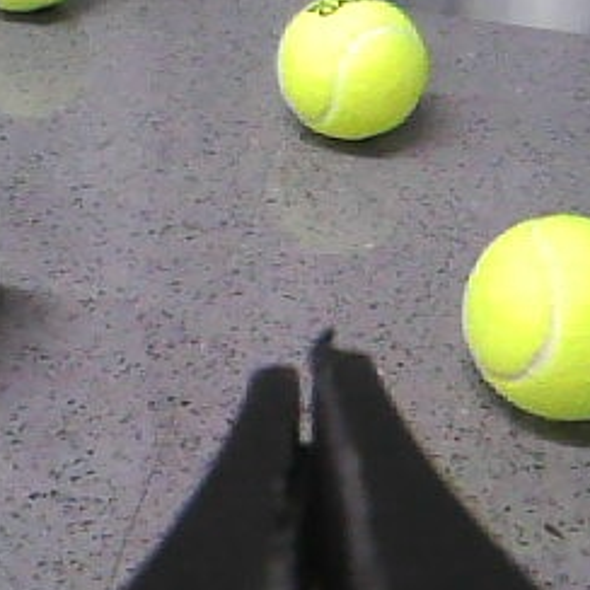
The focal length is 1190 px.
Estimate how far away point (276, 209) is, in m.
0.497
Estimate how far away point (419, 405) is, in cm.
40.2
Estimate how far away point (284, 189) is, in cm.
50.9
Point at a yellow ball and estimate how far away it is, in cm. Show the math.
Position in the image: (567, 308)
Edge pixels: (567, 216), (567, 419)
Span in the image = 419 - 216 = 203 px
Actual span ~ 6.5 cm
Distance from the camera = focal length * actual span / span in the image = 1190 * 6.5 / 203 = 38.1 cm
